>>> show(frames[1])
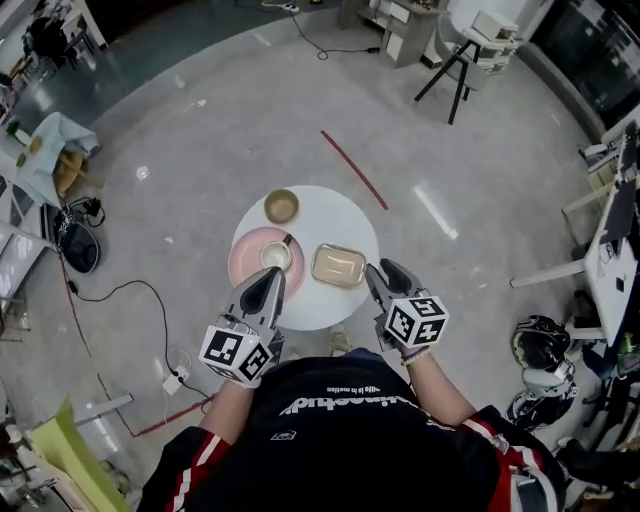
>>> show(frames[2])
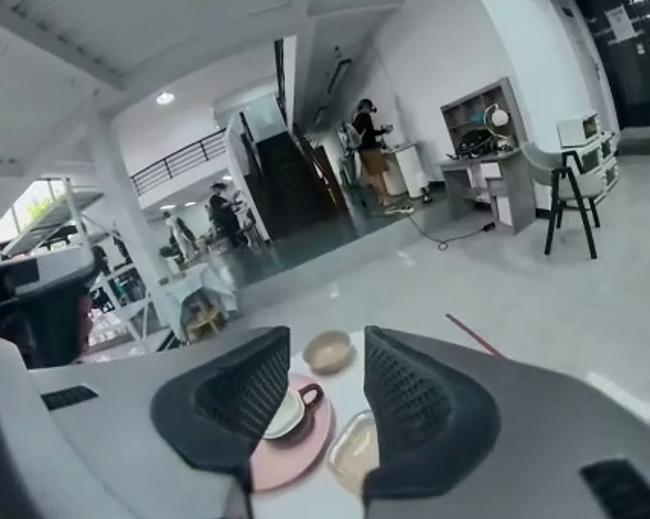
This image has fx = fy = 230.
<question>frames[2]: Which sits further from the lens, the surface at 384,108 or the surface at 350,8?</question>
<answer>the surface at 384,108</answer>
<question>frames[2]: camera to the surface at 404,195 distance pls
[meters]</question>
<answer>3.73 metres</answer>
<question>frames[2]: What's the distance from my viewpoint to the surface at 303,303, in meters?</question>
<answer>2.53 metres</answer>
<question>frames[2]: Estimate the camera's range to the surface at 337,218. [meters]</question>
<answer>4.25 metres</answer>
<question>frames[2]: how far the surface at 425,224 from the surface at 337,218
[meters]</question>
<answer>1.87 metres</answer>
